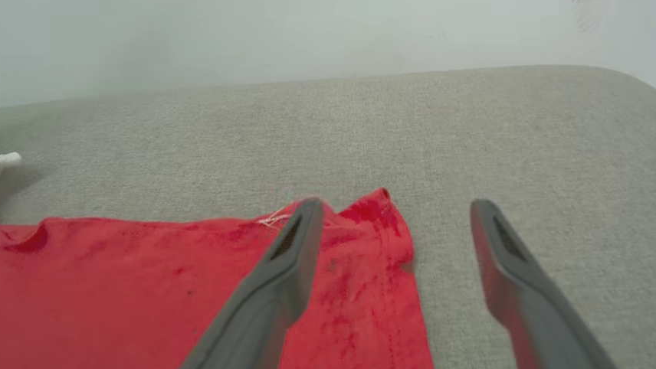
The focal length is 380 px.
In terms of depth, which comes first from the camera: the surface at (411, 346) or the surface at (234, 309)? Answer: surface at (234, 309)
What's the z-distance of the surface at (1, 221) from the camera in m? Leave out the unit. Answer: 0.278
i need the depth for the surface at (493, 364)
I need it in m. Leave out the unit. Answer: 0.153
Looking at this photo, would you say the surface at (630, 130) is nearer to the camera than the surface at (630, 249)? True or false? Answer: false
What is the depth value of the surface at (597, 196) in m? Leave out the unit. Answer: 0.213
